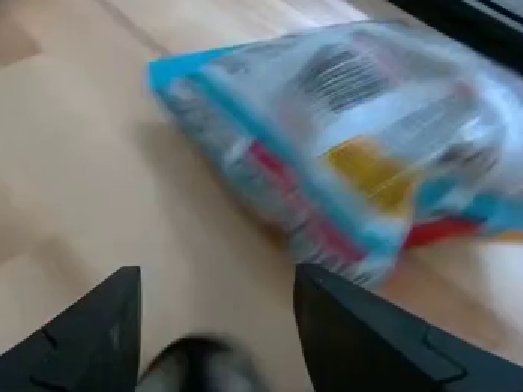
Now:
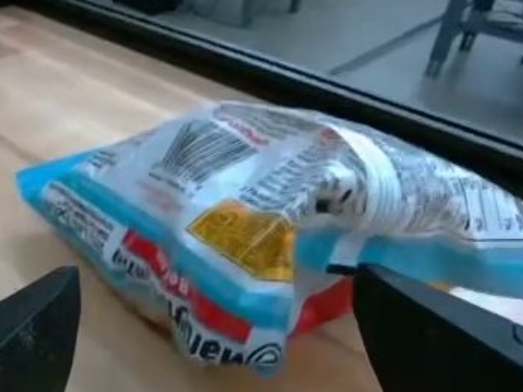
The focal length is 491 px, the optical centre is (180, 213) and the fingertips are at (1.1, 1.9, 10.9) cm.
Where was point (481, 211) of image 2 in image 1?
out of view
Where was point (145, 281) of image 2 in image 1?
[268, 192]
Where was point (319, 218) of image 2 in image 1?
[445, 168]
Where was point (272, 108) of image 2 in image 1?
[415, 42]
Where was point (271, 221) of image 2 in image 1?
[403, 166]
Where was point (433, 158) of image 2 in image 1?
out of view
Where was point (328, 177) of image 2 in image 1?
[464, 135]
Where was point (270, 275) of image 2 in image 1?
[393, 213]
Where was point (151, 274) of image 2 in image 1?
[275, 187]
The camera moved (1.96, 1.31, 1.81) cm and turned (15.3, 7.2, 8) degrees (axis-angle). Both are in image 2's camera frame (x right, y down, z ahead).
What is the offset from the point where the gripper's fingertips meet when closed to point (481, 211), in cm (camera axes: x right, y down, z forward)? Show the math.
Same point in image 1: out of view, so can't triangulate
Estimated depth: about 12.1 cm
Right of the camera = (x - centre x) * depth / focal length = (481 - 180) * 12.1 / 491 = 7.4 cm
Down from the camera = (y - centre y) * depth / focal length = (211 - 213) * 12.1 / 491 = 0.0 cm
From the fingertips = (right, down, depth) - fingertips = (7.4, 0.0, 12.1) - (1.1, 1.9, 10.9) = (6.3, -1.9, 1.2) cm
Would closing now pinch that exact spot? no
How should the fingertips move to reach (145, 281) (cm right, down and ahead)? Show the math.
Same point in image 1: (268, 192)
Lens distortion: small
With the camera's turn undone = (268, 192) rotated by (-15.3, -7.2, -8) degrees = (212, 316)
Disparity in x = 212 - 145 = 67 px
Pixels from centre = 212 - 180 = 32 px
Depth = (focal length * move right - pixels from centre * move ahead) / disparity = (491 * 1.96 - 32 * 1.81) / 67 = (962.36 - 57.92) / 67 = 904.44 / 67 = 13.5 cm
Right of the camera = (x - centre x) * depth / focal length = (145 - 180) * 13.5 / 491 = -1.0 cm
Down from the camera = (y - centre y) * depth / focal length = (281 - 213) * 13.5 / 491 = 1.9 cm
From the fingertips = (right, down, depth) - fingertips = (-1.0, 1.9, 13.5) - (1.1, 1.9, 10.9) = (-2.1, 0.0, 2.6) cm
Would closing now pinch that exact spot? no
